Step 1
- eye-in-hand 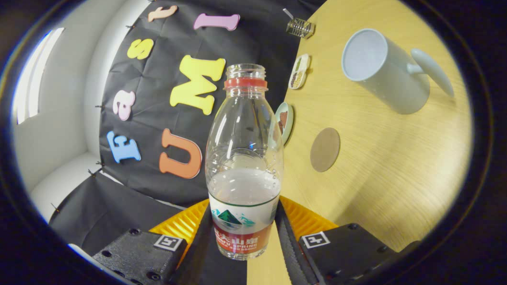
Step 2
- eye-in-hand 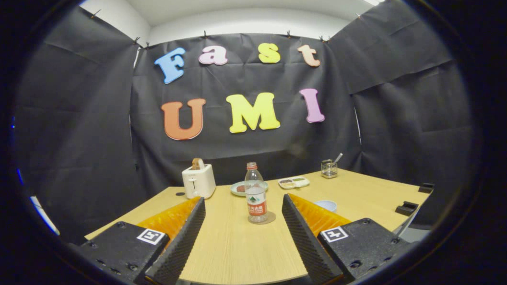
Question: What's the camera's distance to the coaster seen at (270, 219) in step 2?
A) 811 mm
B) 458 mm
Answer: B)

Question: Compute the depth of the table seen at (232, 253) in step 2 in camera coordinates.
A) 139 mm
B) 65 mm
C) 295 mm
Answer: C)

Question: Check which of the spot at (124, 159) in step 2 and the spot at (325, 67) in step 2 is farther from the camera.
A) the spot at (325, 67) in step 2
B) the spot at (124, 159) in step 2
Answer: A)

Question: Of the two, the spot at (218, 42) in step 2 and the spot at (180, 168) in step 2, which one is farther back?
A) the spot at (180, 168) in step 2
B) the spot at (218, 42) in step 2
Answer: B)

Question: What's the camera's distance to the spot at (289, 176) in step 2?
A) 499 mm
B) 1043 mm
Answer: B)

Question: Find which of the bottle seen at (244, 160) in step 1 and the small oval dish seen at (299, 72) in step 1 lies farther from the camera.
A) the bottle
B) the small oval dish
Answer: B)

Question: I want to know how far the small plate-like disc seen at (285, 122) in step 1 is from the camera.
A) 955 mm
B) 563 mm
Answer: B)

